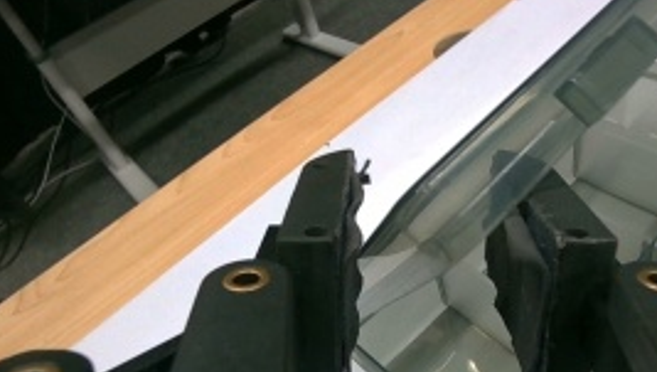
Which is closer: the spot at pixel (584, 225), the spot at pixel (131, 166)?
=> spot at pixel (584, 225)
How far away does the spot at pixel (286, 355) sit from the point where this was shot? Use cm. Number only.
=> 6.1
Estimate how far from the lens the spot at pixel (212, 186) is. Use cm. Number only.
=> 38.0
how far the spot at pixel (131, 166) from the spot at pixel (271, 205)
Use cm. Number only.
=> 143.6
distance camera the spot at pixel (271, 205)
Use cm. Number only.
=> 31.5
At what distance from the camera does the spot at pixel (613, 200) appear? Use cm. Number only.
=> 24.3
Depth reading at the spot at pixel (517, 80)? Use cm. Number only.
=> 33.5
